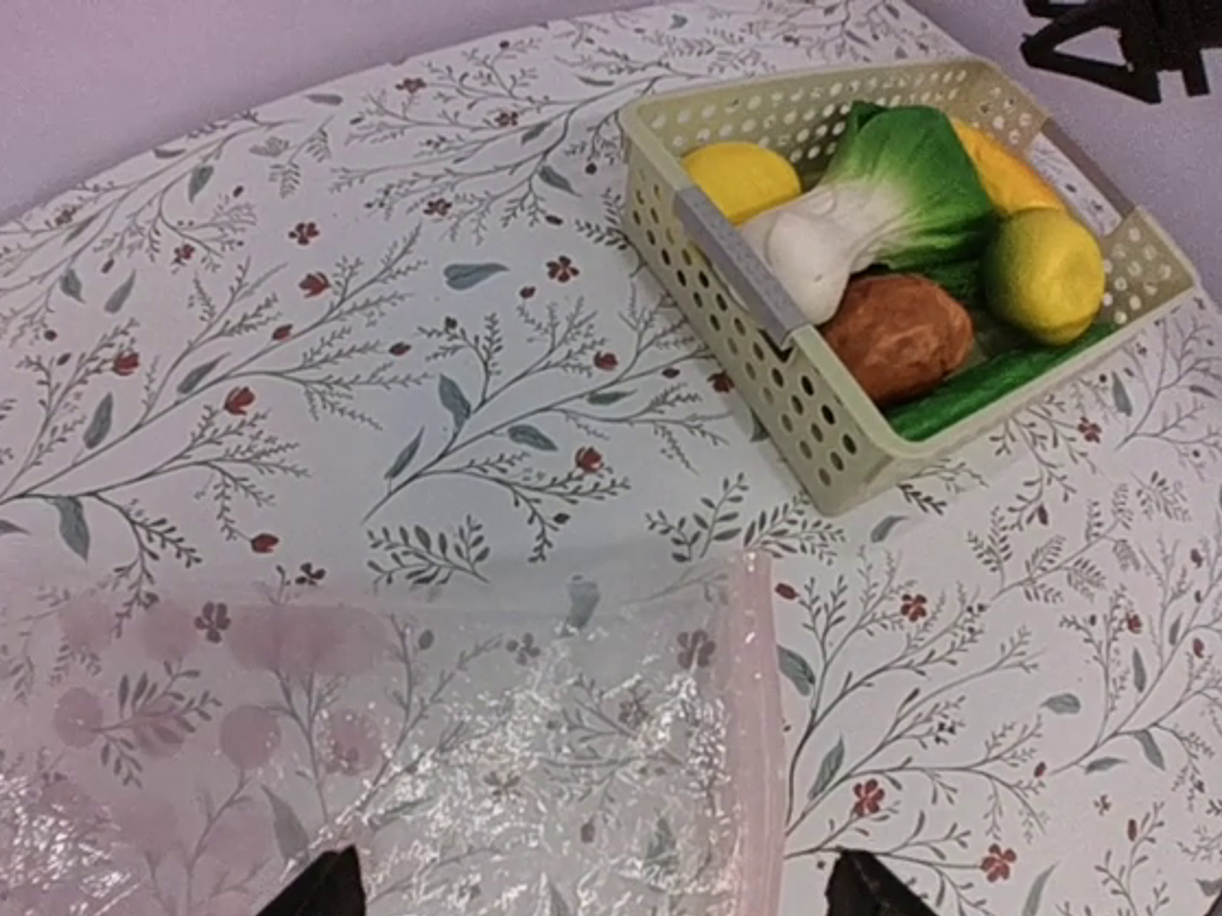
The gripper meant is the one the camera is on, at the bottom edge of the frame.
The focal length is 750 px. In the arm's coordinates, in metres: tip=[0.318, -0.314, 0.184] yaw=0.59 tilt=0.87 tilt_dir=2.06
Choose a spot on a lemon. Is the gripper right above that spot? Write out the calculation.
Lemon: pixel (1046, 274)
Where the gripper would land: (539, 852)
Offset right in the image ≈ 0.241 m
Offset up in the image ≈ 0.249 m
Image right, in the arm's axes = (cos(yaw), sin(yaw)) = (cos(0.59), sin(0.59)) = (0.831, 0.556)
Image up, in the arm's axes = (-sin(yaw), cos(yaw)) = (-0.556, 0.831)
Move = offset right · image right + offset up · image up = 0.241 · (0.831, 0.556) + 0.249 · (-0.556, 0.831) = (0.062, 0.341) m
Goal = tip + move = (0.318, -0.314) + (0.062, 0.341) = (0.380, 0.027) m
Distance to move = √(0.062² + 0.341²) = 0.347 m
Lined up (within 0.02 m)? 0.347 ≥ 0.02, so no
